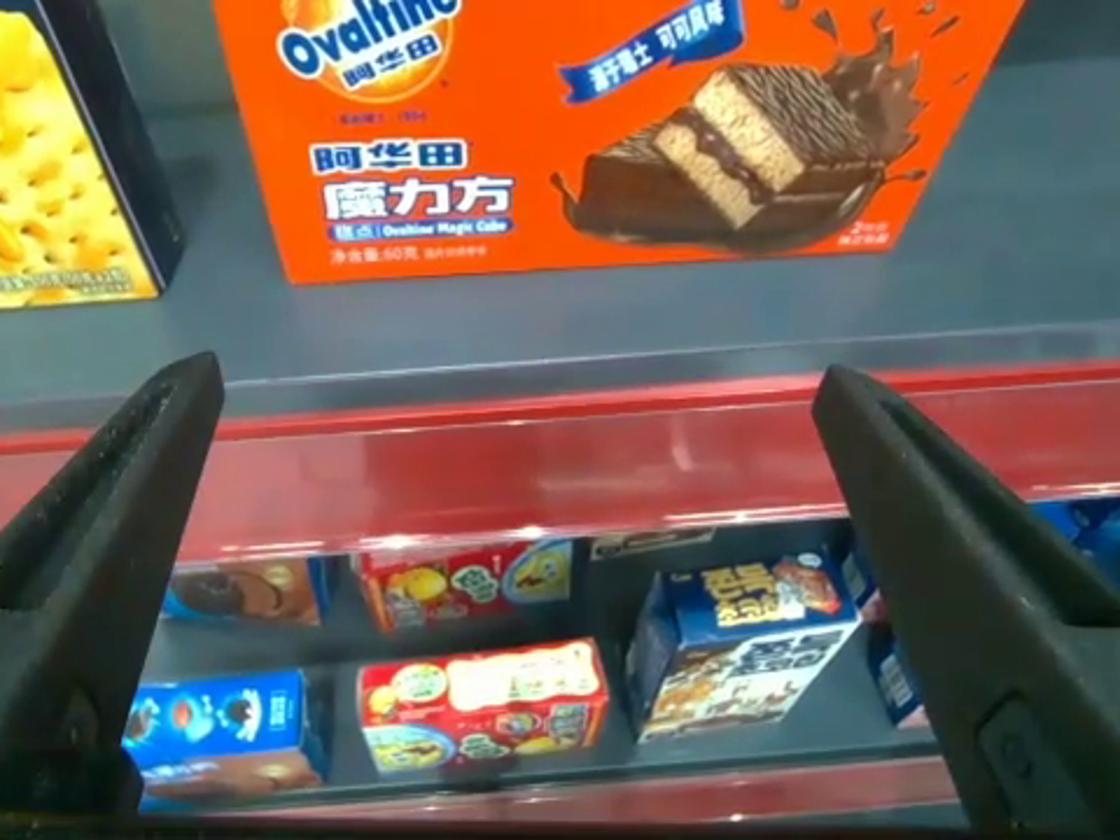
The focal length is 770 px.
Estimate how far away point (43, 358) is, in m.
0.237
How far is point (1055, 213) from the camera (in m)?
0.268
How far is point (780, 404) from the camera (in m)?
0.225
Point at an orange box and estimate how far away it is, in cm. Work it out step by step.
Location: (619, 129)
Endpoints: (250, 142), (950, 142)
Apparent size = 950 - 250 = 700 px
True size: about 20.8 cm
Depth = focal length * true size / apparent size = 770 * 20.8 / 700 = 22.9 cm
